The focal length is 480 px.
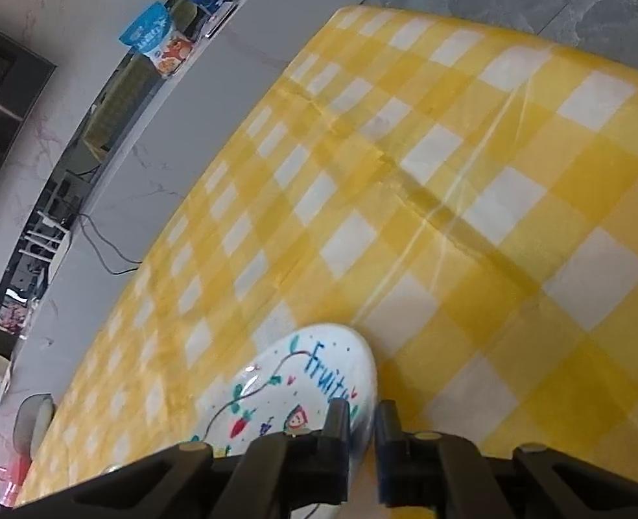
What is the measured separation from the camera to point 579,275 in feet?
0.478

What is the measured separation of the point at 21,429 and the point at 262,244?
4.934ft

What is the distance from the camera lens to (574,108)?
0.579 feet

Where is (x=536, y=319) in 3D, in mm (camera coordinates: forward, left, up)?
(151, -73, -19)

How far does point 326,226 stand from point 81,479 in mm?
353

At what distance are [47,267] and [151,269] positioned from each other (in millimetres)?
1581

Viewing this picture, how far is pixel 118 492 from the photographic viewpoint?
72 mm

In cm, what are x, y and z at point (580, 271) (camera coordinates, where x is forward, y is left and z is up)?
(14.6, -8.7, -0.3)

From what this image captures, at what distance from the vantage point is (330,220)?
0.877 ft

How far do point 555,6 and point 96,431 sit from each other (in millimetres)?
1031

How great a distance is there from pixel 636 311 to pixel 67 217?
6.289 ft

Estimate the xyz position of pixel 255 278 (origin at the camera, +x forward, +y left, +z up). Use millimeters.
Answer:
(297, 39, -11)

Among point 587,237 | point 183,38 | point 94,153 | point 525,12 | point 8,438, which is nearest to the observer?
point 587,237

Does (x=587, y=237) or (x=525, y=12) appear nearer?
(x=587, y=237)

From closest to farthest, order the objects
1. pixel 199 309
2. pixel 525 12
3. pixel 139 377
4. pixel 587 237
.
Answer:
pixel 587 237
pixel 199 309
pixel 139 377
pixel 525 12

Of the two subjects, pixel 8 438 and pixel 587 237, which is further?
pixel 8 438

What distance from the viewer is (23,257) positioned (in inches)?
68.14

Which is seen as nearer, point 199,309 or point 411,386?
point 411,386

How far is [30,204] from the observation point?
1.665 metres

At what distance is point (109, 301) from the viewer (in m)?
1.712

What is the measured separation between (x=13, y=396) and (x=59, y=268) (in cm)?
71.0

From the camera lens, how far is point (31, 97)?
55.47 inches

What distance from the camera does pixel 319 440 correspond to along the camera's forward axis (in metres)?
0.100
